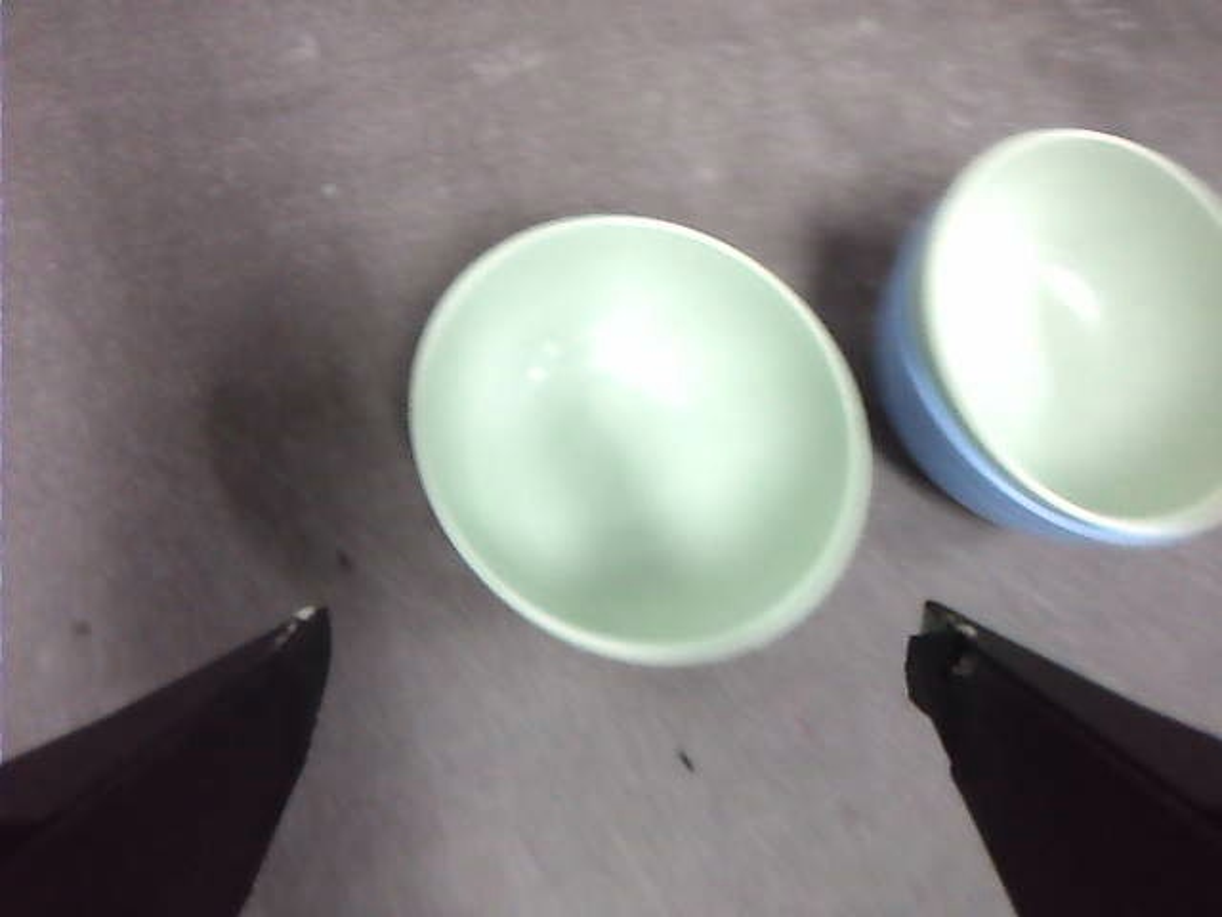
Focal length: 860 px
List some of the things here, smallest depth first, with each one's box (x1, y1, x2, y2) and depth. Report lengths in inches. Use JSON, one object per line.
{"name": "blue bowl", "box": [874, 224, 1176, 546], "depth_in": 11.5}
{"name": "light green bowl", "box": [409, 216, 871, 665], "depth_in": 12.2}
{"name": "light green bowl", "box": [920, 130, 1222, 541], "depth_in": 14.0}

